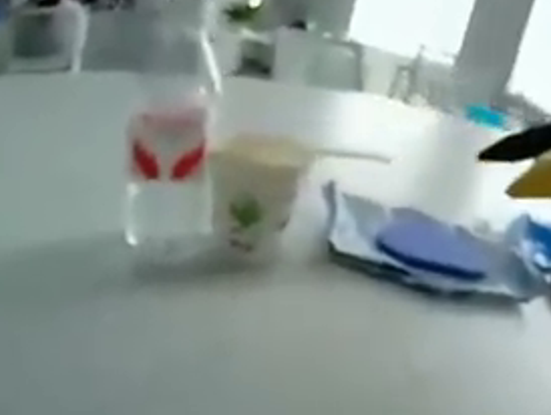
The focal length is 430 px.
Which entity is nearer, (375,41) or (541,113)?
(541,113)

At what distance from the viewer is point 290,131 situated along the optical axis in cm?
67.6

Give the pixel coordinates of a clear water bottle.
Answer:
(167, 176)

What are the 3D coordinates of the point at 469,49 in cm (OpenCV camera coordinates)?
(143.5, -126.6, 288.1)

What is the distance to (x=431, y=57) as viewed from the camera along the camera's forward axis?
1936 mm

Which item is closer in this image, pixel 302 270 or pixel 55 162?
pixel 302 270

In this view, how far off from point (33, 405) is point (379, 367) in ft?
0.632

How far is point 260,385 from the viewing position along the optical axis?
20.7 cm

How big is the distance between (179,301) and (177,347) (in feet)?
0.136

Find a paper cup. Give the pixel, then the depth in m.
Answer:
(260, 196), 0.278 m

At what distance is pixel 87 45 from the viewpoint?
55.43 inches

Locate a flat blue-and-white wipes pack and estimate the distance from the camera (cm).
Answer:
[425, 240], 37.7 cm

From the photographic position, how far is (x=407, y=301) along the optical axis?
0.996 feet

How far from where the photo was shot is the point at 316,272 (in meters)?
0.315

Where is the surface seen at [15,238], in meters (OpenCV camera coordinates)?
(-0.201, 0.015, 0.286)

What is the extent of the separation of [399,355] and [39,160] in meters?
0.416

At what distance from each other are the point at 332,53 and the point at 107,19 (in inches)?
36.56

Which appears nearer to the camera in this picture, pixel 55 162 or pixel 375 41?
pixel 55 162

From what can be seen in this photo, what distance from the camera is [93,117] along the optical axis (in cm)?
59.3

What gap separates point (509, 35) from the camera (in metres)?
2.543
